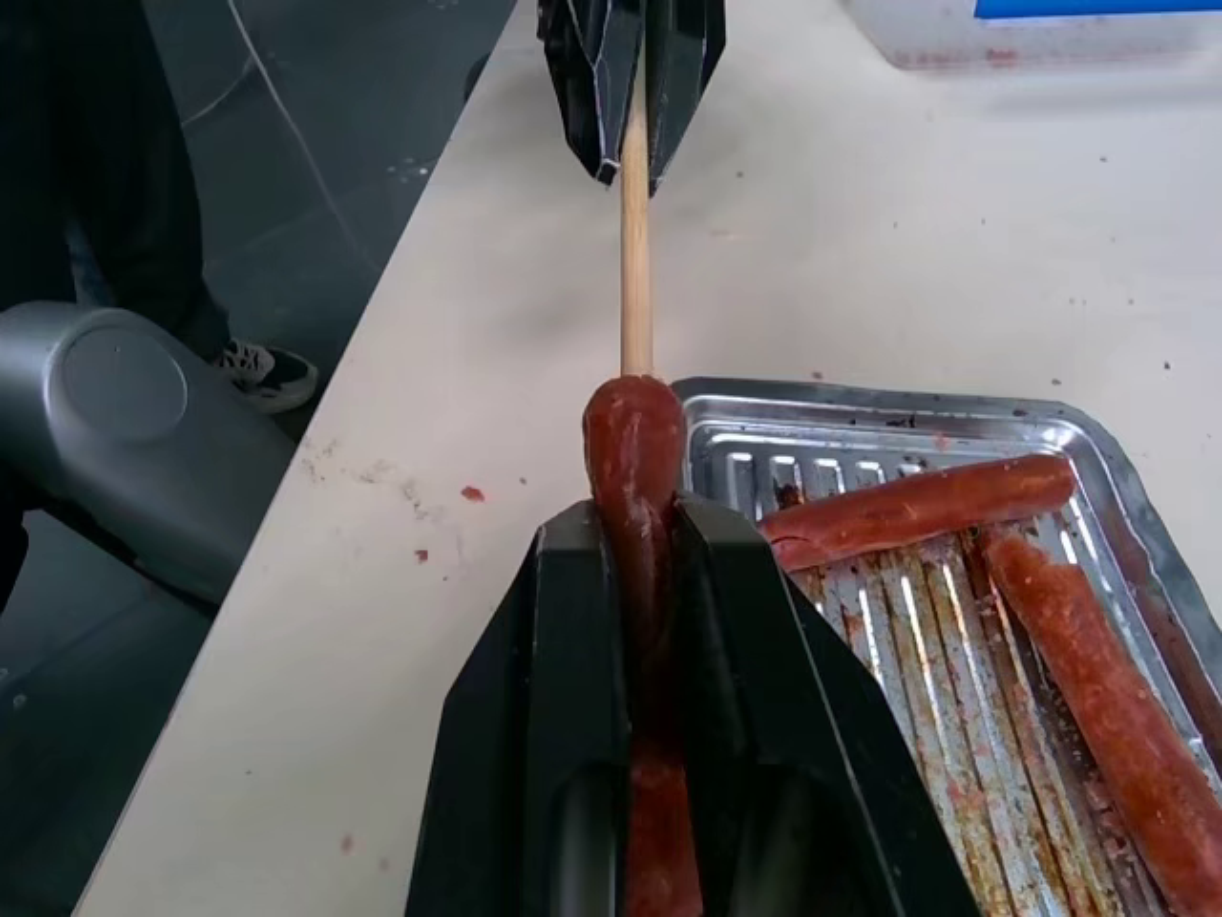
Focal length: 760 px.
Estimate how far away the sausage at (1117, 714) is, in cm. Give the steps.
True size ≈ 1.7 cm
Opposite edges: (1083, 733), (1152, 696)
Size in pixels = √((1152 − 1083)² + (733 − 696)²) = 78 px
Distance = focal length × true size ÷ size in pixels = 760 × 1.7 ÷ 78 = 16.6 cm
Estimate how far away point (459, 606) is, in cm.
18.4
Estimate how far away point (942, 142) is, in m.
0.316
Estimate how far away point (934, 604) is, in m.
0.191
